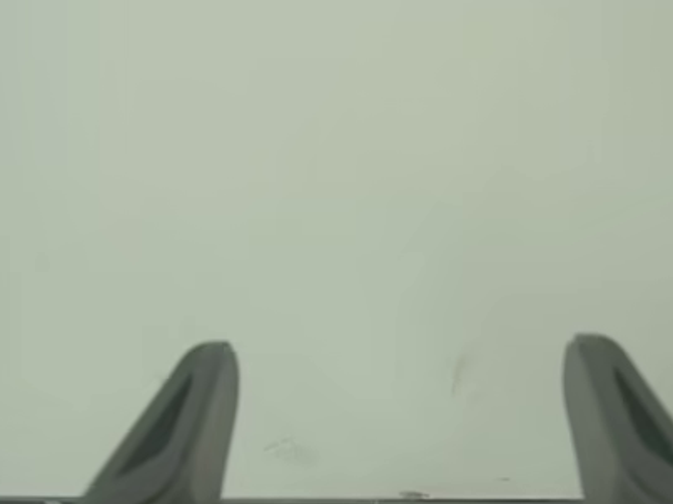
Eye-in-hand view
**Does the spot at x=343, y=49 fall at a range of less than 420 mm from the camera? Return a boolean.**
false

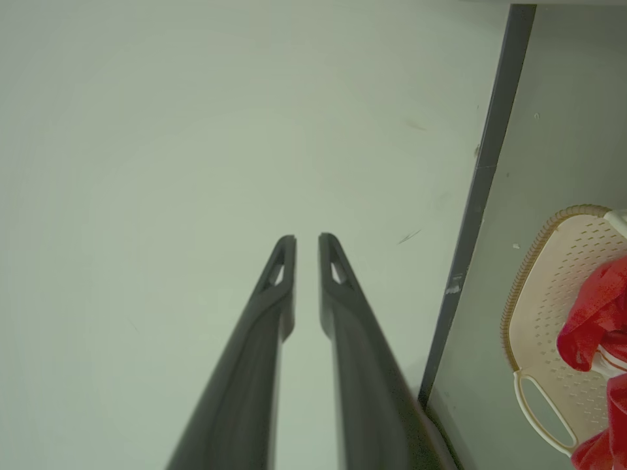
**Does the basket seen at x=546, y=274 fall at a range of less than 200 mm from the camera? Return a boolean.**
false

